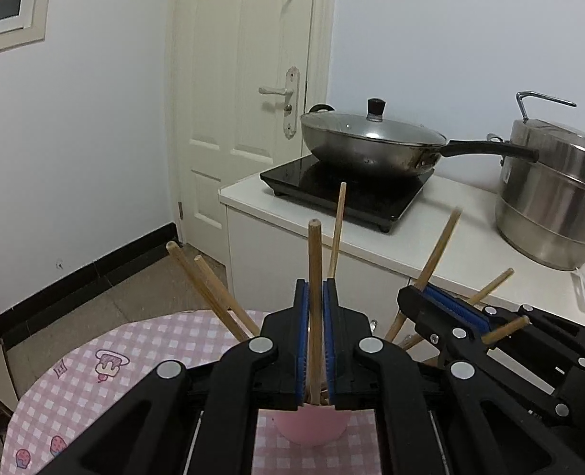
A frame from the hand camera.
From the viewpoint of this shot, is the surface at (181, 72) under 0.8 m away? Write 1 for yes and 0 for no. 0
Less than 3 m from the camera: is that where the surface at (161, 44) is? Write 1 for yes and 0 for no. 1
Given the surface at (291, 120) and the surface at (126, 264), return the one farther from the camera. the surface at (126, 264)
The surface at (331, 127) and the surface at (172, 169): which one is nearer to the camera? the surface at (331, 127)
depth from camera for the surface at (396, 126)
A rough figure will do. 0.6 m
